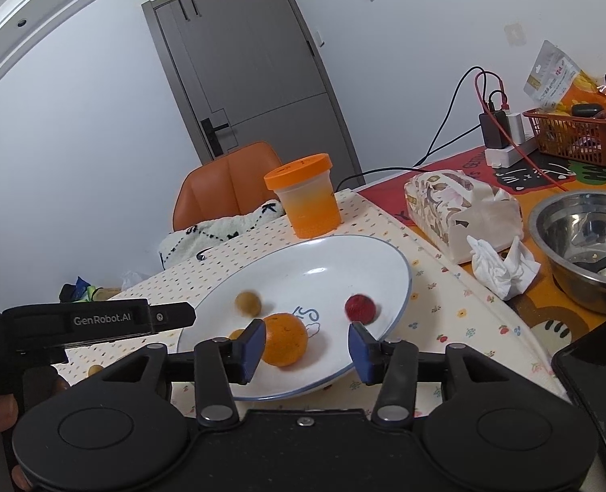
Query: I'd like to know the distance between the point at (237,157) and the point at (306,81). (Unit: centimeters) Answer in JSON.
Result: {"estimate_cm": 91.1}
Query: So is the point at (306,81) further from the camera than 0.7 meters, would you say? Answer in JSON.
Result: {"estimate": true}
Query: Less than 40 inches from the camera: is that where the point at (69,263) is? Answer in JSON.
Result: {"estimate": false}
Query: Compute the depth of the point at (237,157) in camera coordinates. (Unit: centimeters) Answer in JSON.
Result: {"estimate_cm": 98.6}
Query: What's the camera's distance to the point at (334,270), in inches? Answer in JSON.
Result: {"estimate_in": 11.7}
